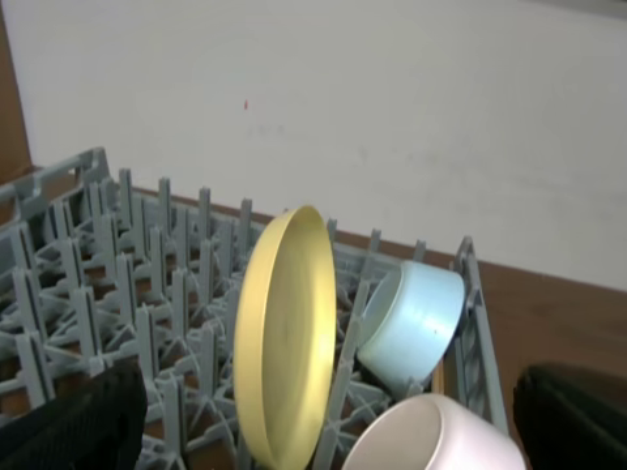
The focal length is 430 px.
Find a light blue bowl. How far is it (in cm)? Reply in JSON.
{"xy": [414, 307], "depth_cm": 33.6}
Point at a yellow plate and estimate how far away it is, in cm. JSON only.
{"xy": [284, 341], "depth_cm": 32.4}
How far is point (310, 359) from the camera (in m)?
0.369
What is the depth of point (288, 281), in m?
0.328
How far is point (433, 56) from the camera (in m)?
0.548
